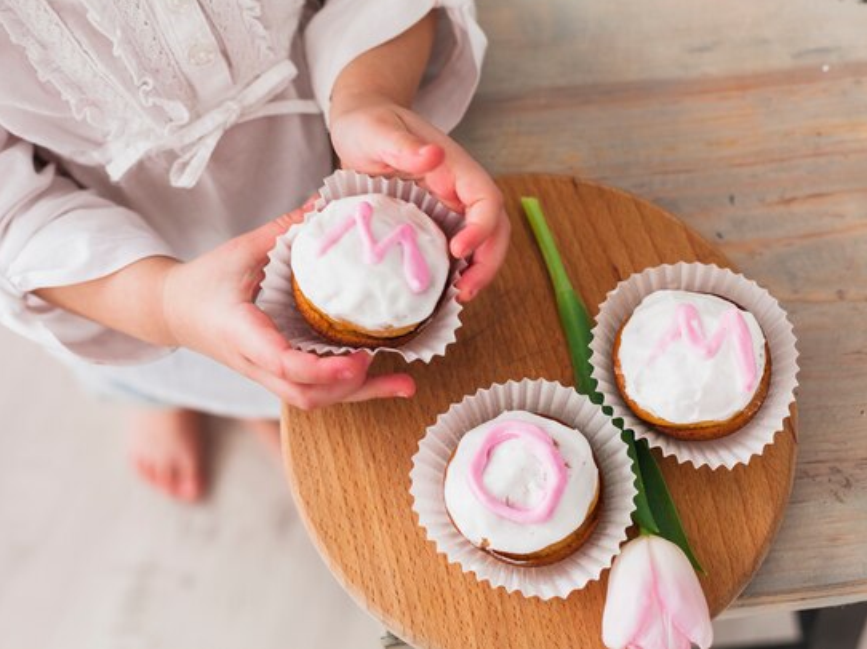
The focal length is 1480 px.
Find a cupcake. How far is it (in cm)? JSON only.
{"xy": [691, 365], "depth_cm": 49.9}
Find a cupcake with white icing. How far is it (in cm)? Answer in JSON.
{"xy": [525, 488], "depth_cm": 48.6}
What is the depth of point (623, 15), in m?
0.62
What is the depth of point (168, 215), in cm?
61.2
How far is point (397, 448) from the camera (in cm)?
51.1
